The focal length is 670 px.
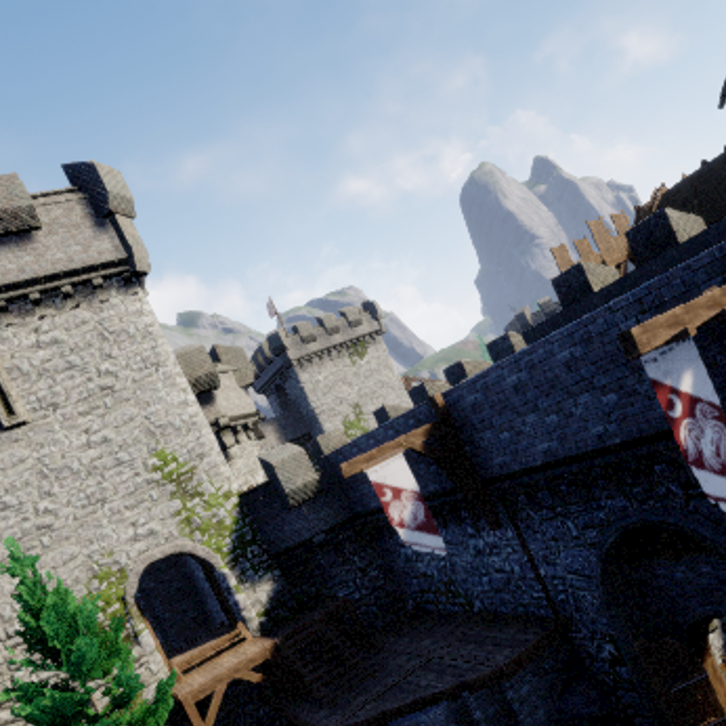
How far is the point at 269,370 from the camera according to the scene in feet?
218

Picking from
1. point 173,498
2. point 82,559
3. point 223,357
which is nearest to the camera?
point 82,559

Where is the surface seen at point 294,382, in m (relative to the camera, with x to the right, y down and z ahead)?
(-5.74, 2.37, 63.63)

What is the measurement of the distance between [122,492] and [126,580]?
300 cm

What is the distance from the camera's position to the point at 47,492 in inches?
929

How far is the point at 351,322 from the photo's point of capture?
215ft

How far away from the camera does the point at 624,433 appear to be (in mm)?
12664

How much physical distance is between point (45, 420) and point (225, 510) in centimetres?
648

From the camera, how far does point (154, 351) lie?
1036 inches

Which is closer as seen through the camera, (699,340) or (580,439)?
(699,340)

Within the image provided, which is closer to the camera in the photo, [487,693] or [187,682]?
[487,693]

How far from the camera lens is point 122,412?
82.8ft

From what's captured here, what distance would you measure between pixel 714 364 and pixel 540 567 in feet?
29.2

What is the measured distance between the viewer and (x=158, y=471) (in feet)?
82.0

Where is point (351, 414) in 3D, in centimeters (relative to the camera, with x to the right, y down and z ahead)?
(-68, 527, 6381)

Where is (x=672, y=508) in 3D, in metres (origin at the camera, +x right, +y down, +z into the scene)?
(6.39, 3.02, 12.73)

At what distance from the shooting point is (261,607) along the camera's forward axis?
972 inches

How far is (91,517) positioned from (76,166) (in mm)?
12361

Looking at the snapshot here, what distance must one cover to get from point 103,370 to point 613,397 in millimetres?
18780

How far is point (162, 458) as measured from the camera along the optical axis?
2519 centimetres

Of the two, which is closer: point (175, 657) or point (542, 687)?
point (542, 687)

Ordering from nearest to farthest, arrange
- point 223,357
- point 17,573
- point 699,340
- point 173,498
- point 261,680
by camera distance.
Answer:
point 699,340
point 17,573
point 261,680
point 173,498
point 223,357

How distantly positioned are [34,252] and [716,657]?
82.5ft
